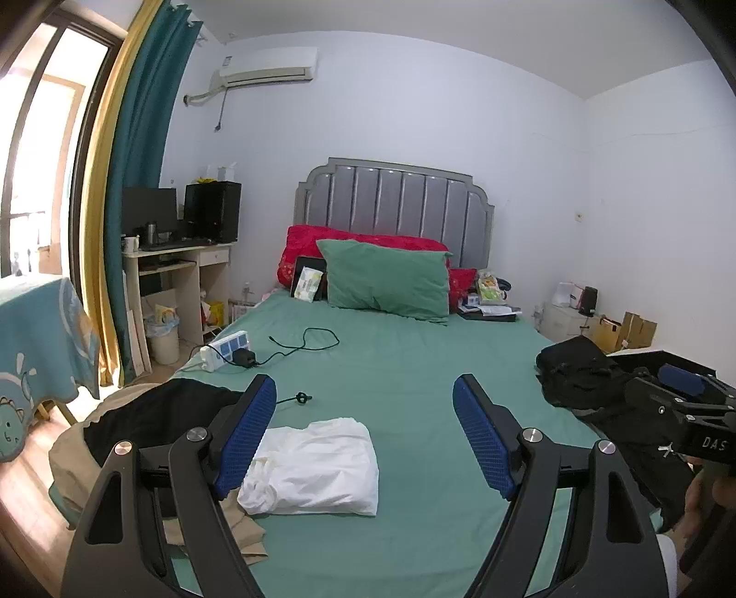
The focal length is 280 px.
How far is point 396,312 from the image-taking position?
1.394 meters

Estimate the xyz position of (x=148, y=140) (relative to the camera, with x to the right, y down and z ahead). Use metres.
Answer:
(-1.411, -1.052, 1.216)

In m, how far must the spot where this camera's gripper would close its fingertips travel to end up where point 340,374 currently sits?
0.699

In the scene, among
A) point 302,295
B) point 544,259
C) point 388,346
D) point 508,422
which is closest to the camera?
point 508,422

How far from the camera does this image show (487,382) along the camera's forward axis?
807mm

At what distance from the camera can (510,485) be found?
6.9 cm

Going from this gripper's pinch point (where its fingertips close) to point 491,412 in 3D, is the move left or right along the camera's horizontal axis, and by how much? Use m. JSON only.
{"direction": "right", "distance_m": 0.050}

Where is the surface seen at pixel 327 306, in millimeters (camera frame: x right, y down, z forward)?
(-190, 24, 1458)

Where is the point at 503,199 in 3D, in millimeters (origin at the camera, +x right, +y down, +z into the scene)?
(1089, -793, 1932)

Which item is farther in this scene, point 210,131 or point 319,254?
point 210,131

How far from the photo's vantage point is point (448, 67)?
1.644 meters

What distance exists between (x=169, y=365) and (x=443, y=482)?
162.4cm

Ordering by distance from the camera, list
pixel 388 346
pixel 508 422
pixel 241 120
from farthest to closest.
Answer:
pixel 241 120
pixel 388 346
pixel 508 422

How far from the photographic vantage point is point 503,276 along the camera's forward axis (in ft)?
6.875

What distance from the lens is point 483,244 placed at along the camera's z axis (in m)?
1.949

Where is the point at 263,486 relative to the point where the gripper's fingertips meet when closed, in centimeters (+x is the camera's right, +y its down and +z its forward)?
(-14.8, 23.7, 20.4)

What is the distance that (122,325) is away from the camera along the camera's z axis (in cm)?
108.1

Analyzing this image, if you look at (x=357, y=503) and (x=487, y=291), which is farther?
(x=487, y=291)

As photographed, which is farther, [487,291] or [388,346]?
[487,291]

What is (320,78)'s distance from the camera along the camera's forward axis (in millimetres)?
1686

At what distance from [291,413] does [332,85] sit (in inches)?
86.76

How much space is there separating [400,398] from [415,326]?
0.608 metres

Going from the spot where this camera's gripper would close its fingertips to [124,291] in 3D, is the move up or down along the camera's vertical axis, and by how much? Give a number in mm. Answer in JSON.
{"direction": "up", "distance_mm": 88}

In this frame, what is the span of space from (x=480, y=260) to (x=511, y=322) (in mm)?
700

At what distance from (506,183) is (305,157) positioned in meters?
1.549

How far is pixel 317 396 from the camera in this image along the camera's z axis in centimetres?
67.9

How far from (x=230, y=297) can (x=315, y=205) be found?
0.979 m
